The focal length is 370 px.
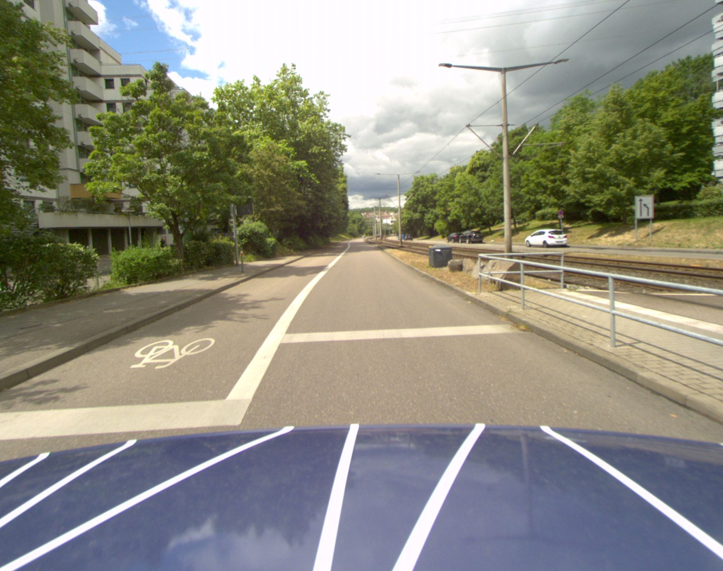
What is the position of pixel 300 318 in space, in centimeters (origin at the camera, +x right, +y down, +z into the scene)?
(-129, 65, 779)

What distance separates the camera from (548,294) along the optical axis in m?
9.00

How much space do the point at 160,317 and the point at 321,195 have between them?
102 ft

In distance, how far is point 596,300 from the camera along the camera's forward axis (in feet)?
26.2

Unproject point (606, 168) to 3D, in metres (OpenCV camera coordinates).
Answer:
(18.02, -8.70, 26.91)

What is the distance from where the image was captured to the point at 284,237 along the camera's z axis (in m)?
37.4

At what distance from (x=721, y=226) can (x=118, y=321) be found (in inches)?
1159

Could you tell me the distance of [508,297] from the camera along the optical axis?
8.73 metres

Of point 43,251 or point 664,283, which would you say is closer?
point 43,251

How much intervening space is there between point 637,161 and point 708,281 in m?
24.3

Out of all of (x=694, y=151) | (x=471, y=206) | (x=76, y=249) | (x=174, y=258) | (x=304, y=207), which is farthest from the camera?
(x=471, y=206)

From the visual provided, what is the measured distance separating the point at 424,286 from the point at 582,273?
5935 mm

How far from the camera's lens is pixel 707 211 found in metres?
26.7

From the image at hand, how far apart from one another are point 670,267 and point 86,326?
1697 centimetres

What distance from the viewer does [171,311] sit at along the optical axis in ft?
26.9

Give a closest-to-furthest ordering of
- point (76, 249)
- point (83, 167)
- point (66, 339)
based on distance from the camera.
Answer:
point (66, 339)
point (76, 249)
point (83, 167)

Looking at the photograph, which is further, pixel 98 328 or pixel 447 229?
pixel 447 229

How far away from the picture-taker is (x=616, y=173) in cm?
2686

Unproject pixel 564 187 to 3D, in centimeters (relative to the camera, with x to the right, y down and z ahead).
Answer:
(1862, -905, 3362)

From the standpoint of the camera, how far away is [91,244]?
29.3m

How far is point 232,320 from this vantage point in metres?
7.74

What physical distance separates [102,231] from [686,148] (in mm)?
51112

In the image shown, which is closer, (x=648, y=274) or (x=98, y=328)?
(x=98, y=328)
